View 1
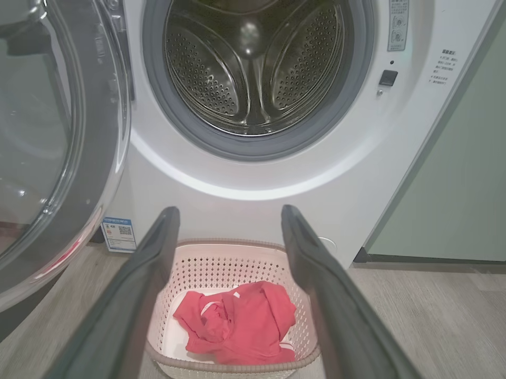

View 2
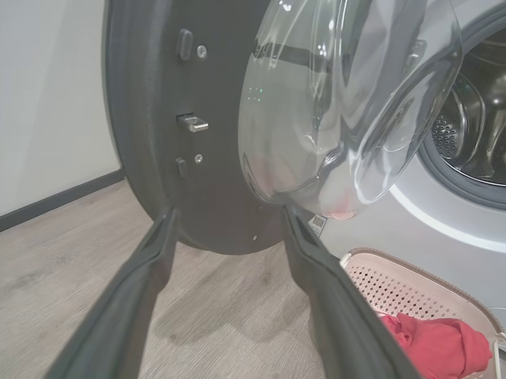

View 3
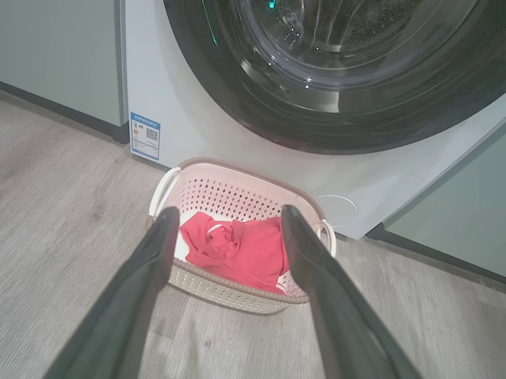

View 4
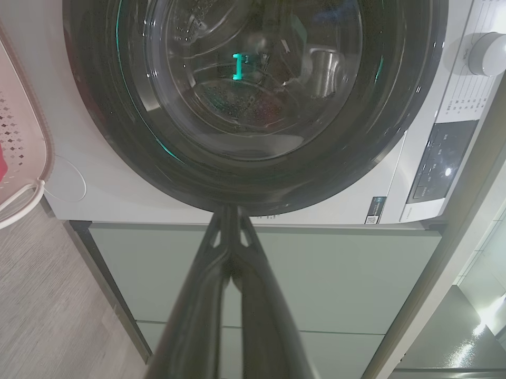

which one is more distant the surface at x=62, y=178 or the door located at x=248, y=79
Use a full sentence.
Between the surface at x=62, y=178 and the door located at x=248, y=79, the object deeper in the scene is the surface at x=62, y=178.
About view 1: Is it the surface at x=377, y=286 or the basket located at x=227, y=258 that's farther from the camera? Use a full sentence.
Of the surface at x=377, y=286 and the basket located at x=227, y=258, the more remote from the camera is the surface at x=377, y=286.
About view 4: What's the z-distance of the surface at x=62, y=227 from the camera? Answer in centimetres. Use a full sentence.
The camera is separated from the surface at x=62, y=227 by 63.1 cm.
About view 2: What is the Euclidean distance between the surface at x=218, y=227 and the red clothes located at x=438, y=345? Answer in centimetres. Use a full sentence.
A string stretched from the surface at x=218, y=227 to the red clothes located at x=438, y=345 would measure 41.0 cm.
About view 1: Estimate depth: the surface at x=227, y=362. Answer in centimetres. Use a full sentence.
From the lens, the surface at x=227, y=362 is about 38.9 cm away.
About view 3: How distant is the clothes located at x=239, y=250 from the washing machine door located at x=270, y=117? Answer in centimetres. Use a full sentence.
A string stretched from the washing machine door located at x=270, y=117 to the clothes located at x=239, y=250 would measure 22.4 cm.
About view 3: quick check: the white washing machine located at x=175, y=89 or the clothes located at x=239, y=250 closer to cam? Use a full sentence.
Comparing the white washing machine located at x=175, y=89 and the clothes located at x=239, y=250, the smaller distance from the camera belongs to the clothes.
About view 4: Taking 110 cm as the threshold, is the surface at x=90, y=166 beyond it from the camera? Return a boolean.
False
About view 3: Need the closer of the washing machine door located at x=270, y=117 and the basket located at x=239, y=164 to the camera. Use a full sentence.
Comparing the washing machine door located at x=270, y=117 with the basket located at x=239, y=164, the nearer to the camera is the washing machine door.
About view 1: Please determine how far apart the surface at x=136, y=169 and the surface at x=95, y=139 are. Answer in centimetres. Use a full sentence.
Measured point to point, the surface at x=136, y=169 and the surface at x=95, y=139 are 19.9 cm apart.
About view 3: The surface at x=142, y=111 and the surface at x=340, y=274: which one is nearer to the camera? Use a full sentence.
Of the surface at x=142, y=111 and the surface at x=340, y=274, the camera is closer to the surface at x=340, y=274.
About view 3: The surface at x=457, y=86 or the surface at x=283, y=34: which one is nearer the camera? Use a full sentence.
Of the surface at x=283, y=34 and the surface at x=457, y=86, the one nearer the lens is the surface at x=457, y=86.
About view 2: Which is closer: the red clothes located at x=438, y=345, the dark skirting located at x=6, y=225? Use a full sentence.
Comparing the red clothes located at x=438, y=345 with the dark skirting located at x=6, y=225, the nearer to the camera is the red clothes.
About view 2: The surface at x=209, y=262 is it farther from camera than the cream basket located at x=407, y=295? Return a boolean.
True
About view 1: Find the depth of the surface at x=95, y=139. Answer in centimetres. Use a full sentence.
The depth at the surface at x=95, y=139 is 28.8 cm.
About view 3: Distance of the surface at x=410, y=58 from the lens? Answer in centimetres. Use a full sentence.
Looking through the camera, the surface at x=410, y=58 is about 39.2 cm away.
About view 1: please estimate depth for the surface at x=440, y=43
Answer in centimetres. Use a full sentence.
The image puts the surface at x=440, y=43 at a depth of 37.5 cm.
